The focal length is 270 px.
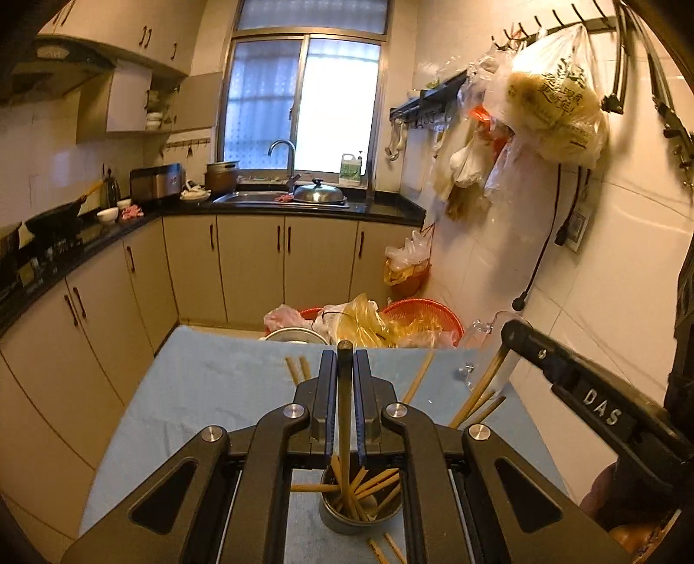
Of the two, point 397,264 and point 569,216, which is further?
point 397,264

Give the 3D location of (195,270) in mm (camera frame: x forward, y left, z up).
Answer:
(1353, 859, 103)

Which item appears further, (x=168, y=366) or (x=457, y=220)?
(x=457, y=220)

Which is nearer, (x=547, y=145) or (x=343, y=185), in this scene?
(x=547, y=145)

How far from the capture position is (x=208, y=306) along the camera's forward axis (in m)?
1.480

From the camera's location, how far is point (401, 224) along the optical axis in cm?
131.2

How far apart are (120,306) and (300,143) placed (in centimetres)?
151.1

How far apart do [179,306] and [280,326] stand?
1070 mm

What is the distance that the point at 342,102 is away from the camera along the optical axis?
1.536m

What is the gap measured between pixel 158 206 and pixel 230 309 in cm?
75.7

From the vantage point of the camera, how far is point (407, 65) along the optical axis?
133.4 cm

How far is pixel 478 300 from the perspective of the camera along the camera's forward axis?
2.639 feet

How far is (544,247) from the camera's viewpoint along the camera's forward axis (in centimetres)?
49.7

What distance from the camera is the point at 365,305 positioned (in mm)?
812

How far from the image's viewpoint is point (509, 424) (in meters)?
0.358

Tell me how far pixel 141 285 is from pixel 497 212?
154.8cm

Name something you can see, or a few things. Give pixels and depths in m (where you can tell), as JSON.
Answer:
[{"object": "metal holder cup", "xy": [360, 510]}, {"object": "blue cloth", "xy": [208, 391], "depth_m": 0.368}, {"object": "chopstick", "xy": [345, 417]}, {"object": "tiled wall", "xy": [607, 260]}]

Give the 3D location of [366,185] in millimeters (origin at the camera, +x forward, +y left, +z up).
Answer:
(1730, -142, 708)
